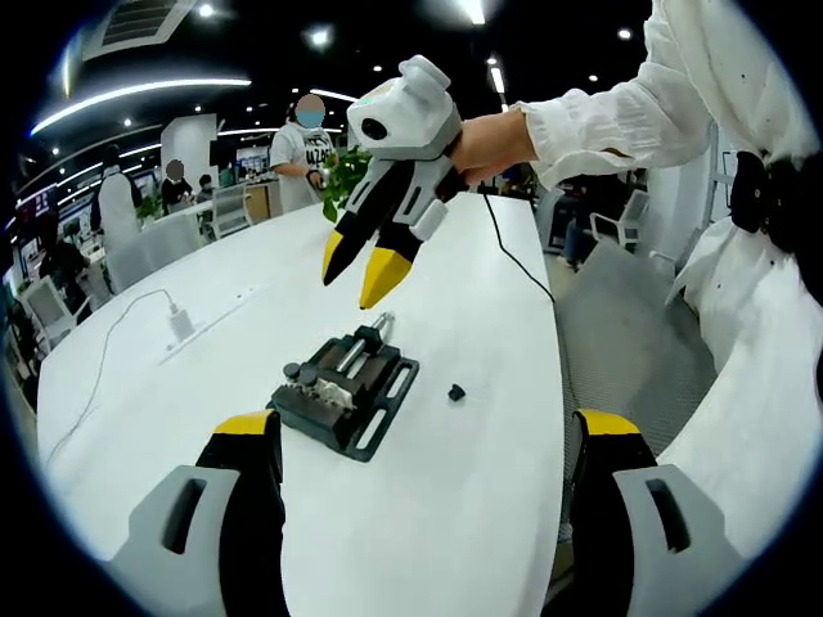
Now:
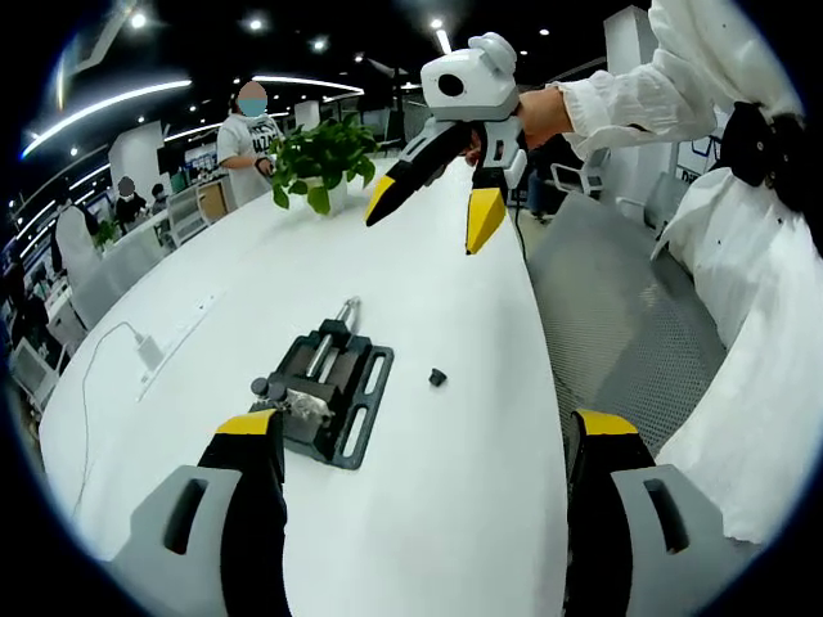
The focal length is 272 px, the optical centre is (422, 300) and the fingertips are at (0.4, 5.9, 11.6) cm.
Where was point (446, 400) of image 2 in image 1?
[462, 414]
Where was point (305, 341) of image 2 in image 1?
[338, 342]
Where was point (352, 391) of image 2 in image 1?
[376, 393]
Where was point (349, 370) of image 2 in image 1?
[376, 373]
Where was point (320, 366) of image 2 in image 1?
[350, 365]
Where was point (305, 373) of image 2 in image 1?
[335, 368]
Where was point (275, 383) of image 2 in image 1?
[307, 371]
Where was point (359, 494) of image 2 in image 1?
[366, 487]
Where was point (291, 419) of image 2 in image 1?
[314, 404]
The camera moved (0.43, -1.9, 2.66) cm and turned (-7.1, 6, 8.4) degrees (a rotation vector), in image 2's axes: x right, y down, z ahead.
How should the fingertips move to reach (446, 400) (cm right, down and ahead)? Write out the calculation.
In image 1: (462, 414)
Lens distortion: too large to triangulate
Estimated depth ≈ 26.6 cm
Right of the camera ≈ 2.4 cm
Down from the camera ≈ 10.3 cm
Offset = (right, down, depth) - fingertips = (2.4, 10.3, 26.6) - (0.4, 5.9, 11.6) = (2.0, 4.4, 15.0) cm
Is that point where the fingertips would close? no
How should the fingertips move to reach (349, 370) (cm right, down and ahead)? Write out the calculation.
In image 1: (376, 373)
Lens distortion: small
With the camera's turn undone = (376, 373) rotated by (7.1, -6, -8.4) degrees = (357, 347)
Parallax in y = 347 - 370 = -23 px
Pixels from centre = 347 - 300 = 47 px
Depth = (focal length * move down - pixels from centre * move ahead) / parallax = (272 * (-1.9) - 47 * 2.66) / (-23) = (-516.8 - 125.02) / (-23) = -641.82 / (-23) = 27.9 cm
Right of the camera ≈ -7.9 cm
Down from the camera ≈ 7.6 cm
Offset = (right, down, depth) - fingertips = (-7.9, 7.6, 27.9) - (0.4, 5.9, 11.6) = (-8.3, 1.7, 16.3) cm
Is that point where the fingertips would close? no
